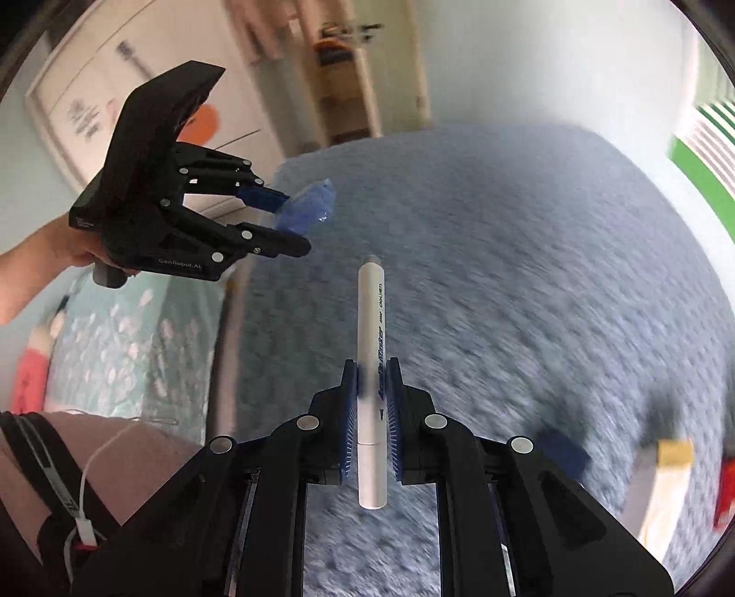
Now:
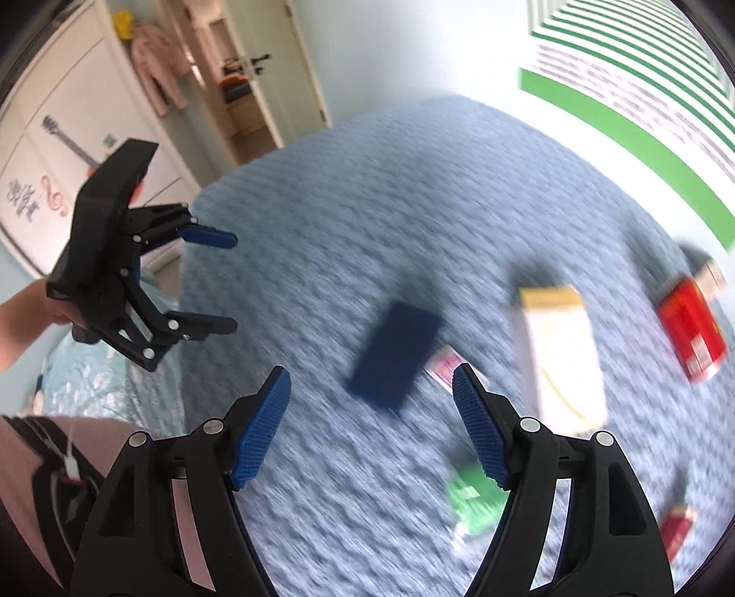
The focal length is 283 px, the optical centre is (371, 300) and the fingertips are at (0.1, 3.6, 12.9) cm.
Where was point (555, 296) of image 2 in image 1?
[679, 451]
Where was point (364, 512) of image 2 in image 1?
out of view
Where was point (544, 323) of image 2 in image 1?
[665, 483]
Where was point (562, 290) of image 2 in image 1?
[683, 443]
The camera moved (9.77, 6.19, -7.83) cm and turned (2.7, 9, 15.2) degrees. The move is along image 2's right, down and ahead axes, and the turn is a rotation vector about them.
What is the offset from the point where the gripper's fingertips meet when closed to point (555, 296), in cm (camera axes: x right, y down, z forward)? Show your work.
Match in image 1: (679, 451)
Lens distortion: too large to triangulate
Estimated depth: about 20.2 cm
Right of the camera: about 15.5 cm
Down from the camera: about -0.3 cm
From the fingertips = (right, down, depth) - fingertips = (15.5, -0.3, 20.2) - (0.1, 3.6, 12.9) = (15.4, -3.9, 7.3) cm
Between the fingers? no
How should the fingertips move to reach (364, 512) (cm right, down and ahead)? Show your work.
Match in image 1: out of view, so can't triangulate
Estimated depth: about 17.0 cm
Right of the camera: about -0.5 cm
Down from the camera: about 16.1 cm
From the fingertips = (right, down, depth) - fingertips = (-0.5, 16.1, 17.0) - (0.1, 3.6, 12.9) = (-0.6, 12.5, 4.1) cm
Between the fingers? no
